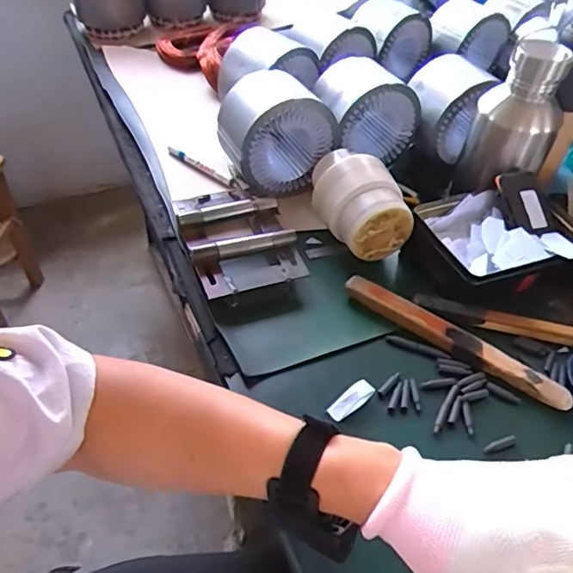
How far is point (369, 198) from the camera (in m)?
0.67
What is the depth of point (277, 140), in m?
0.74
